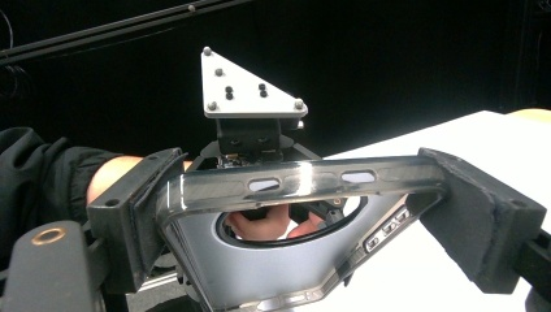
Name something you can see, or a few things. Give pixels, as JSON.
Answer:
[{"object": "case", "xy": [286, 254]}]

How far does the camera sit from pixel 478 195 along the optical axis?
0.239 feet

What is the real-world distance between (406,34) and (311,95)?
0.459 m

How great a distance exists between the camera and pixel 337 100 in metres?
1.136

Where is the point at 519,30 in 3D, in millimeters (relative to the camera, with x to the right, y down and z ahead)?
(1000, -512, 1149)

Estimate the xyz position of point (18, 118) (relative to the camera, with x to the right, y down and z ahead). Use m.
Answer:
(-0.827, -0.119, 0.907)

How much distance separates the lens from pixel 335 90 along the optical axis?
1.118 metres

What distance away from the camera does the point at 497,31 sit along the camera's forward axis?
119.8cm

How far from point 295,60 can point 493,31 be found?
88.6 cm

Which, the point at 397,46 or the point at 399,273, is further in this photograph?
the point at 397,46

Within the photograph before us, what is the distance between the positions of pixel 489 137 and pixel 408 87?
83.3 cm

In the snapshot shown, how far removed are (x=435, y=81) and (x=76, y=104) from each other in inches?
54.96

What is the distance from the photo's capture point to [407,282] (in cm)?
24.9

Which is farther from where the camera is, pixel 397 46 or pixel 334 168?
pixel 397 46

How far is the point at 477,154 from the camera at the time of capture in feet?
1.344

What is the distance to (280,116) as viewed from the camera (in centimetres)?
19.2

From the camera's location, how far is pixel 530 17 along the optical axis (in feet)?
3.684

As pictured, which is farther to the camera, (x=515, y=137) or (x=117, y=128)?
(x=117, y=128)
